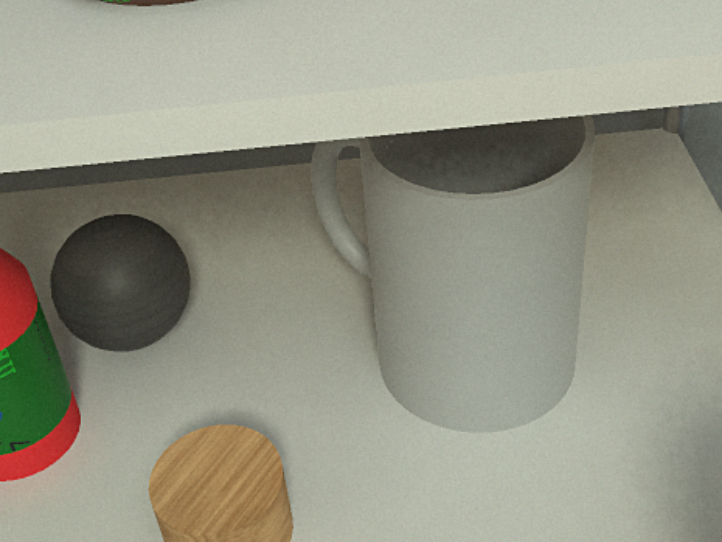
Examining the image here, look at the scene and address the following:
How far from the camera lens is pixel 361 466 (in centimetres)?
37.2

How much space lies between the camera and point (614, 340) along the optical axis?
1.347ft

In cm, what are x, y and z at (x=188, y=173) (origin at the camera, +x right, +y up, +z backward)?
(-9.3, 5.3, -54.1)

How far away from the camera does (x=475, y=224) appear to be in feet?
1.033

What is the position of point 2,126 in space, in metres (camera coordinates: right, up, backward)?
(-0.074, 0.030, -0.204)

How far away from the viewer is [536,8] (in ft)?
0.735

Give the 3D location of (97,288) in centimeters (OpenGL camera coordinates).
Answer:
(-10.2, -0.7, -38.7)

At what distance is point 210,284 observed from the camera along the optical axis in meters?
0.454

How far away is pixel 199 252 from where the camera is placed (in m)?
0.472

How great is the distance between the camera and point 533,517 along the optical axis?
351mm

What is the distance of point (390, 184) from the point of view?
320 mm

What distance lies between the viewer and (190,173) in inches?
21.31
